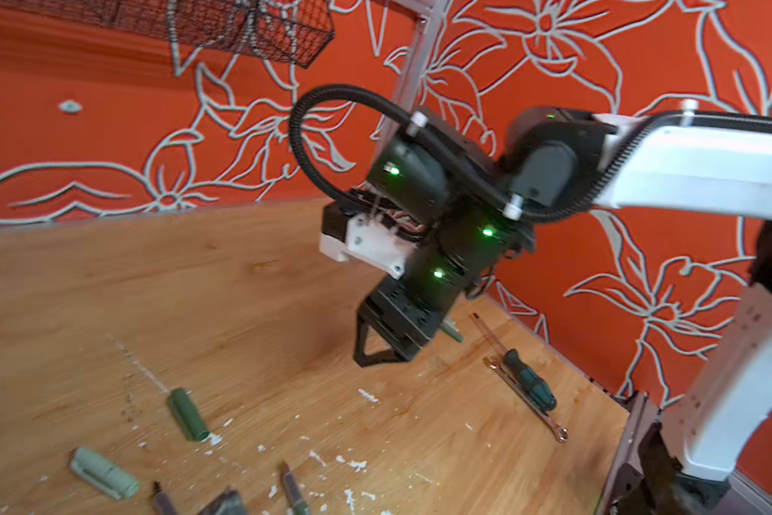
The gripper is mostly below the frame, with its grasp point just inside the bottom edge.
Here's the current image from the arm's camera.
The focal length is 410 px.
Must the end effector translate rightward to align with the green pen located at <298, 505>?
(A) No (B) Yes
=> (A)
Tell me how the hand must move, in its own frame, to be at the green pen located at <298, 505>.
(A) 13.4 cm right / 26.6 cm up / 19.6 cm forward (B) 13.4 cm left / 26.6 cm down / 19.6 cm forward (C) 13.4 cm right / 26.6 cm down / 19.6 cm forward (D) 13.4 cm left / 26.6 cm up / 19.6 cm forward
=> (B)
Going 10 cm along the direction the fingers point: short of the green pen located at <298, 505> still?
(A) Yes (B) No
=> (A)
